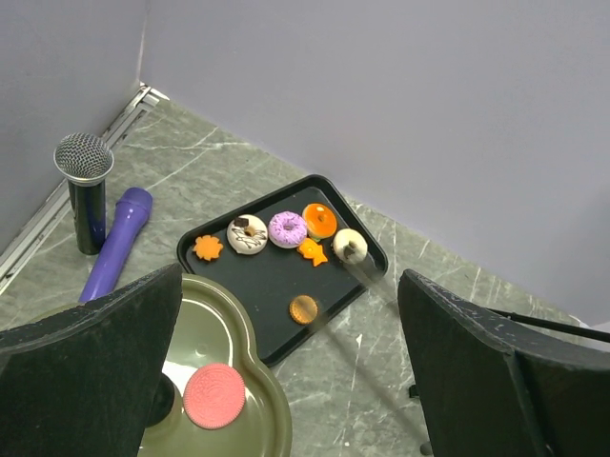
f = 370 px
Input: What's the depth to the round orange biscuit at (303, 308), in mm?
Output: 614 millimeters
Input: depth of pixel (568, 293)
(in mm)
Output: 869 millimeters
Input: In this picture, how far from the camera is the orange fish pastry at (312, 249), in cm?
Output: 67.1 centimeters
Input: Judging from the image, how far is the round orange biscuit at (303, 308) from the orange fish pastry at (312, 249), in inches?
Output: 4.4 inches
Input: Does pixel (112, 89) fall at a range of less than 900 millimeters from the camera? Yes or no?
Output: Yes
